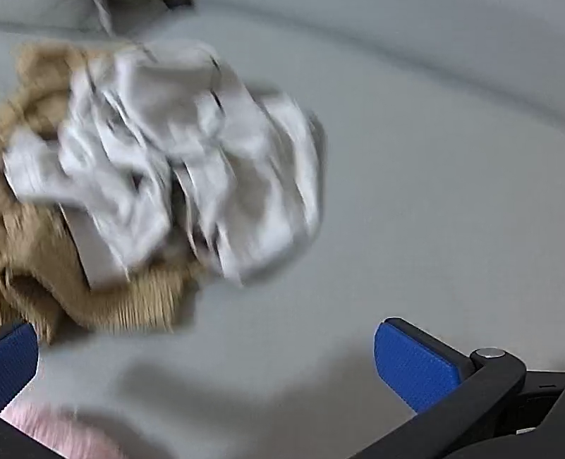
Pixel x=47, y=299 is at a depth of 0.335 m.
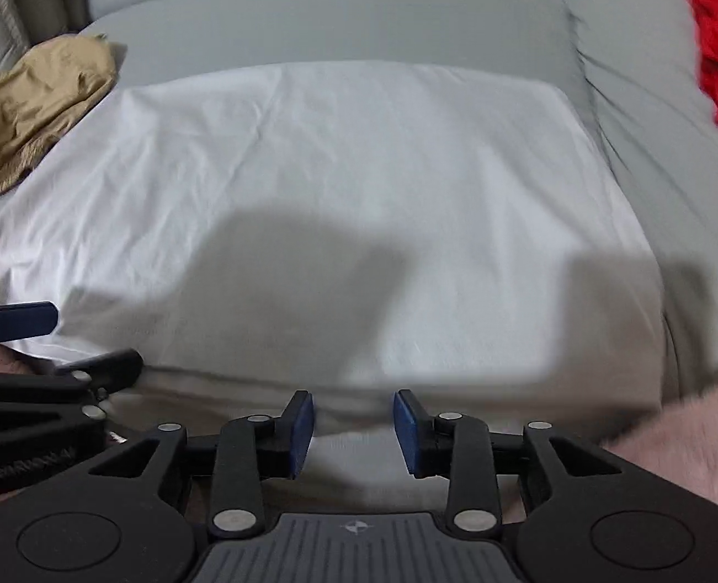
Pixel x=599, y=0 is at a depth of 0.337 m.
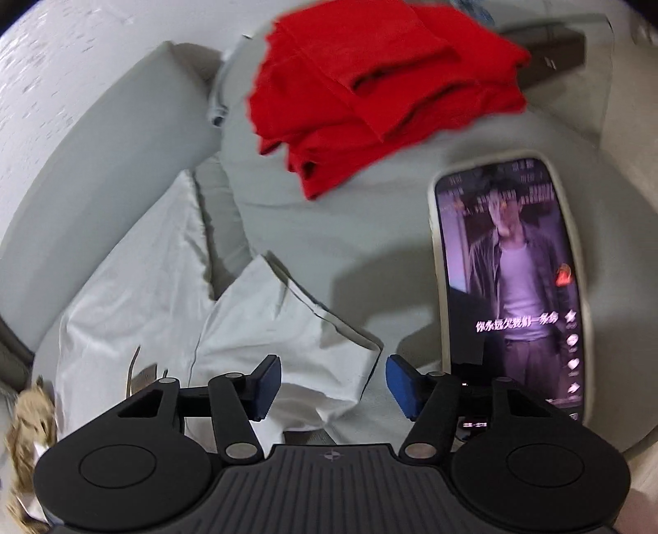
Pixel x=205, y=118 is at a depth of 0.446 m.
